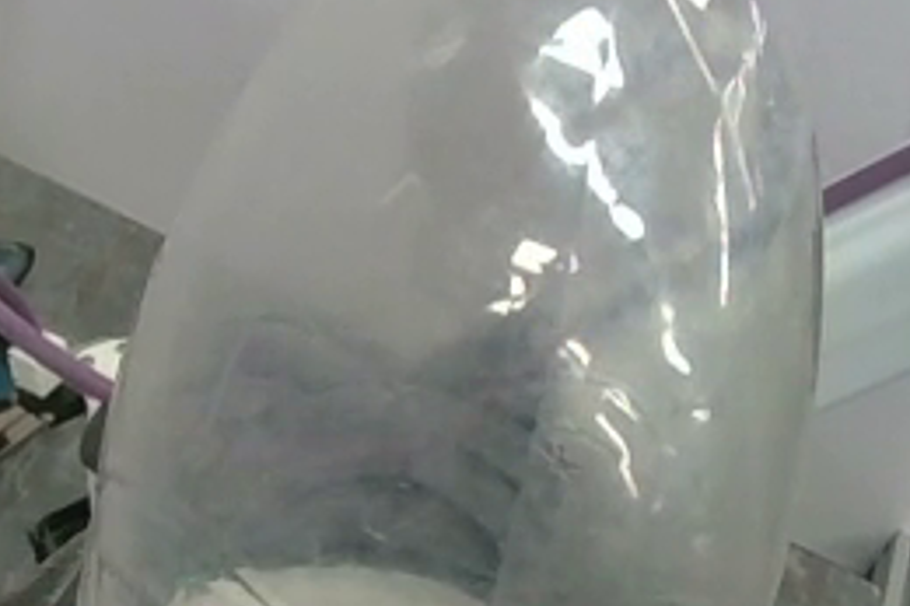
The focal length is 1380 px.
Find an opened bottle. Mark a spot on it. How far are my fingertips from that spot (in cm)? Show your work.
Where the fingertips would meet: pixel (348, 561), depth: about 14.9 cm
Opened bottle: pixel (449, 422), depth: about 8.6 cm
Forward = object depth - fingertip depth = 8.6 - 14.9 = -6.3 cm
Right of the fingertips: about 0.7 cm
Down from the fingertips: about -1.7 cm
Distance = sqrt(forward^2 + right^2 + down^2) = sqrt((-6.3)^2 + 0.7^2 + (-1.7)^2) = 6.6 cm
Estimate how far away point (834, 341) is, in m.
0.411
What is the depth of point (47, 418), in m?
0.767
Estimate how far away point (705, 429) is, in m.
0.088
